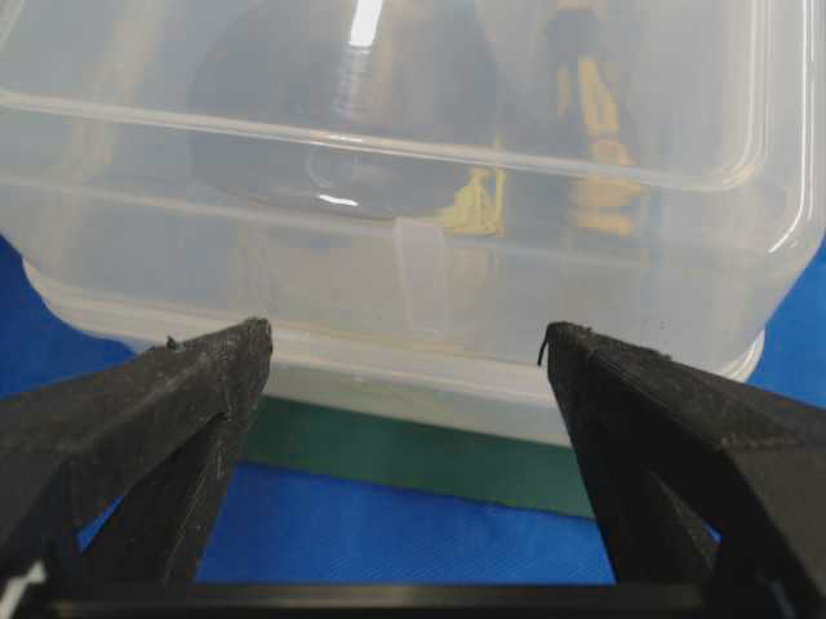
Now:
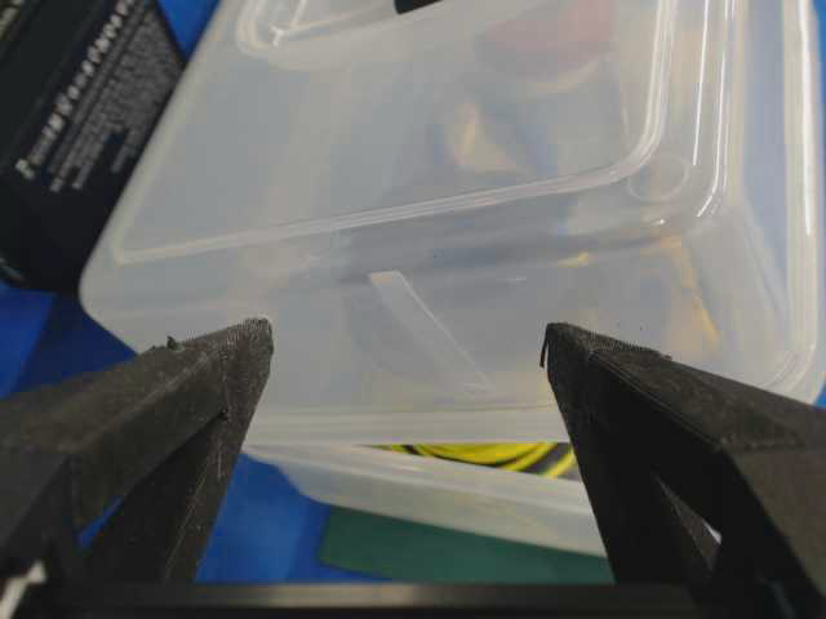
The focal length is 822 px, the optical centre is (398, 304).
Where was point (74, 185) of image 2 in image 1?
out of view
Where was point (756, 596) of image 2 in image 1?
on the gripper
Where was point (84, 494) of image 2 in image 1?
on the gripper
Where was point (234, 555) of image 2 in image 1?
hidden
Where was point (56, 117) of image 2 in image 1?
out of view
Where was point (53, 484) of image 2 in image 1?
on the gripper
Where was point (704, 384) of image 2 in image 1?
on the gripper
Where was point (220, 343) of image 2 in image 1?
on the gripper
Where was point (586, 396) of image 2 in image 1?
on the gripper
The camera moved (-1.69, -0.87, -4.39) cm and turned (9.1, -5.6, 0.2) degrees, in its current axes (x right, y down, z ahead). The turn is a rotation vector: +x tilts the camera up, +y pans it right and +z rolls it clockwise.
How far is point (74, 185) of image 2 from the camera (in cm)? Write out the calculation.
Match in image 1: out of view, so can't triangulate
Depth ~ 34.0 cm
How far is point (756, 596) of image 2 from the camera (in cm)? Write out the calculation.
Match in image 1: it moves with the camera, so can't triangulate
Depth ~ 8.4 cm
